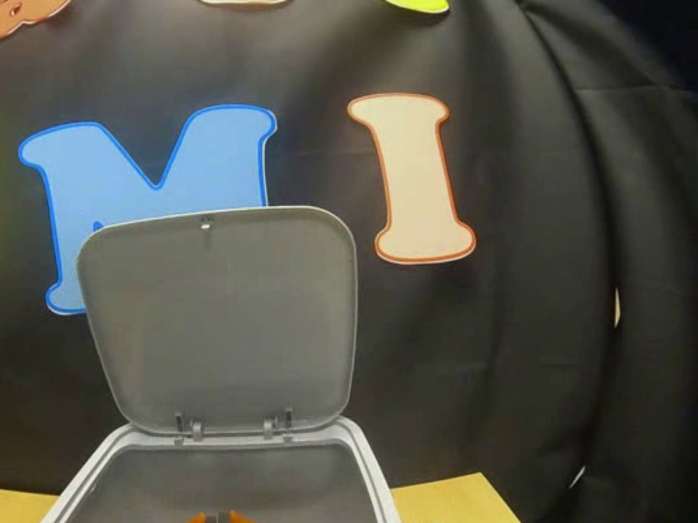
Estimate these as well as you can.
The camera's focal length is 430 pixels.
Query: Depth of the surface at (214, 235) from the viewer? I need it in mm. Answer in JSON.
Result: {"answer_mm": 280}
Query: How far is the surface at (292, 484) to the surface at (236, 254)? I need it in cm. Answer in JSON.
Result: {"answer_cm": 21.9}
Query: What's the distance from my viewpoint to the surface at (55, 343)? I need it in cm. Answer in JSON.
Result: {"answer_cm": 46.5}
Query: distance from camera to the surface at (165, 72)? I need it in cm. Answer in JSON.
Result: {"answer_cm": 51.0}
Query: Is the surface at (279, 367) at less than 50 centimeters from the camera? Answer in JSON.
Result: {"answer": true}
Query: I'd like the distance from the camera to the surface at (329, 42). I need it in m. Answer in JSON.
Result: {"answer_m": 0.570}
